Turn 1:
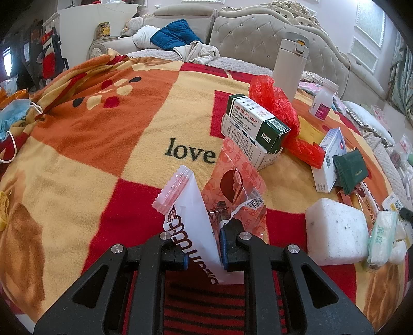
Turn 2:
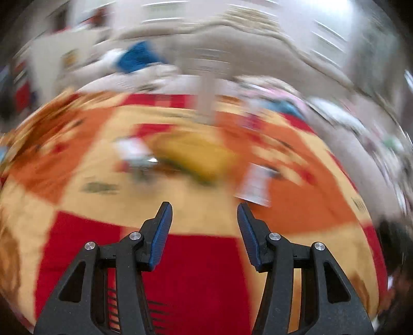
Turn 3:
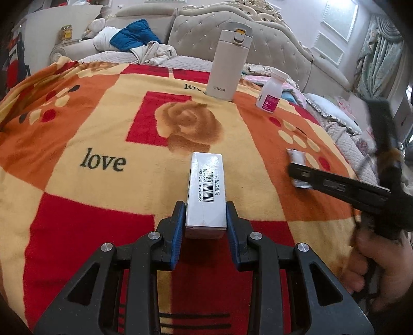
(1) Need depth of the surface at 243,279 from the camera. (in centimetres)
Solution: roughly 9.9 centimetres
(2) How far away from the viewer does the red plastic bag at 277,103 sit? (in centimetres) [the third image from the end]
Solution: roughly 15.0 centimetres
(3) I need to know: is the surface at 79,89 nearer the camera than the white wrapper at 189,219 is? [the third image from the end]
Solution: no
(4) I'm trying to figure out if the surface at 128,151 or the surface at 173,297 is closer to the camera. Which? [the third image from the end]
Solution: the surface at 173,297
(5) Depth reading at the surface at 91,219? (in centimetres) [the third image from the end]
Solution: roughly 10.4 centimetres
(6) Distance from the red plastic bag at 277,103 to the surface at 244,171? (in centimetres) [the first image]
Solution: roughly 10.3 centimetres
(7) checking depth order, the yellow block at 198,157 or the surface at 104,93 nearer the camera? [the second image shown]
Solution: the yellow block at 198,157
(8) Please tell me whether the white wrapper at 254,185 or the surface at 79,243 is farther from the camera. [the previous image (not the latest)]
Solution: the white wrapper at 254,185
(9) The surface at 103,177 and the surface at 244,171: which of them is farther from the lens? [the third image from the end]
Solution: the surface at 103,177
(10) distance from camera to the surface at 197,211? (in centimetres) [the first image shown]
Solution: roughly 8.0 centimetres
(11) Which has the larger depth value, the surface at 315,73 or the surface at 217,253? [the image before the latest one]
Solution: the surface at 315,73
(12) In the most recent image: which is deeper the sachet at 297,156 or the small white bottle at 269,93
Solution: the small white bottle
